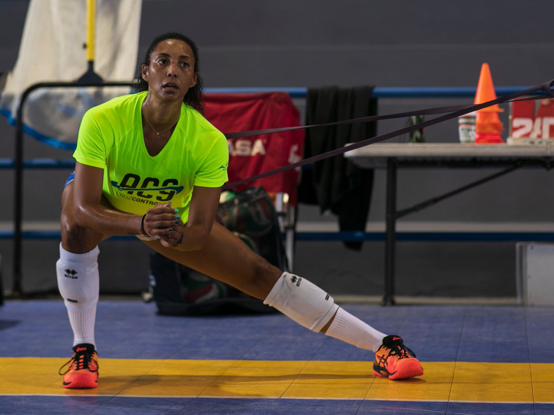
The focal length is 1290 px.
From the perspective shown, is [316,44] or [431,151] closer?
[431,151]

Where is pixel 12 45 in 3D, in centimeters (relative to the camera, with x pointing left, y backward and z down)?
(273, -1327, -167)

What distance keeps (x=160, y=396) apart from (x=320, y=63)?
8.83 metres

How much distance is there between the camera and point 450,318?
7074 mm

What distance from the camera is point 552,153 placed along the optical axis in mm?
7191

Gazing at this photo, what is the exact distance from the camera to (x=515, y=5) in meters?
12.3

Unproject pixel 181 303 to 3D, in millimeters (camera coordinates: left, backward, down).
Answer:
(551, -7430, 556)

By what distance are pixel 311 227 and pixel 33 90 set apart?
2.61m

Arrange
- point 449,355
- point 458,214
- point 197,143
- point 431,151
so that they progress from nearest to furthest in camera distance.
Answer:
1. point 197,143
2. point 449,355
3. point 431,151
4. point 458,214

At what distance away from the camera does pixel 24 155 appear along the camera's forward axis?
13086 millimetres

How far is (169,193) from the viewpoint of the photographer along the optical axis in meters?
4.57

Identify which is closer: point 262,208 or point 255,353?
point 255,353

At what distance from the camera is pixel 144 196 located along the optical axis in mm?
4539

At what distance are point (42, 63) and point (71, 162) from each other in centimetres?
110

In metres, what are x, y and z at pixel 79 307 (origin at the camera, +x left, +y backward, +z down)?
(0.71, -4.63, 0.36)

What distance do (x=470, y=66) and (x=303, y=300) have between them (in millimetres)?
8055

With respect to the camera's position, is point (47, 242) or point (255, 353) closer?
point (255, 353)

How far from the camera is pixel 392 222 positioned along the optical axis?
26.7ft

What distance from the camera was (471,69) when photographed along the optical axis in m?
12.3

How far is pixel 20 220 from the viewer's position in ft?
29.9

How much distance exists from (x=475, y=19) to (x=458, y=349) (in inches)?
293

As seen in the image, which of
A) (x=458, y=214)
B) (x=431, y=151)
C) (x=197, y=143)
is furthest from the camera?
(x=458, y=214)

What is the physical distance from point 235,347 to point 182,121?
161cm
